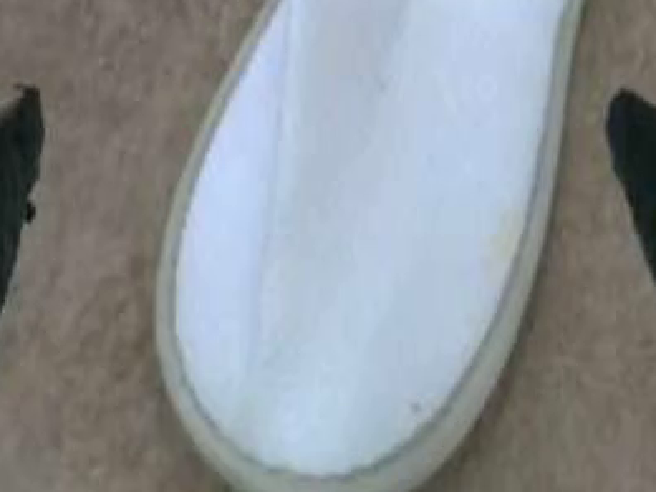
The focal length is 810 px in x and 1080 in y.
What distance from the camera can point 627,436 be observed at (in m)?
0.248

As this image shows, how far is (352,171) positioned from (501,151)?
47 mm

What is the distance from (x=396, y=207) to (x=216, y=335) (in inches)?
2.40

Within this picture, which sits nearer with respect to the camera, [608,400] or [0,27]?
[608,400]

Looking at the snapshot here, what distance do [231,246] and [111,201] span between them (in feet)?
0.209

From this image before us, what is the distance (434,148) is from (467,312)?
0.039m

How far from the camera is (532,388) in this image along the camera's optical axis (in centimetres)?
25.5

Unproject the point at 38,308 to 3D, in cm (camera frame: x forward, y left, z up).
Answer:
(28.4, 10.4, -1.7)

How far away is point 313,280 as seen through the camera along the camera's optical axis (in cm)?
23.6

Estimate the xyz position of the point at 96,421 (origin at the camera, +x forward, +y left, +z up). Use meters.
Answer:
(0.272, 0.078, -0.044)

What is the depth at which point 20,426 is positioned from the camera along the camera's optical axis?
0.275 m

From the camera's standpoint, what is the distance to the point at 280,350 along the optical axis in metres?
0.232

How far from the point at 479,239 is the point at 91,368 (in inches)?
5.29

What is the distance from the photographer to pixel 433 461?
0.231 m

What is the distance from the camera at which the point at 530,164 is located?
0.254 metres

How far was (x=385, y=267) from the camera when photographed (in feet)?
0.783

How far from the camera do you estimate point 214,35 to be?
0.302 metres

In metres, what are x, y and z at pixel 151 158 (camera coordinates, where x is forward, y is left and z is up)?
(0.291, 0.065, 0.024)

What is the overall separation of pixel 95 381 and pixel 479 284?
0.431 ft

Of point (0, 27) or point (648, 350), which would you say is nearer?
point (648, 350)

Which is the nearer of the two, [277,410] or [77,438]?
[277,410]
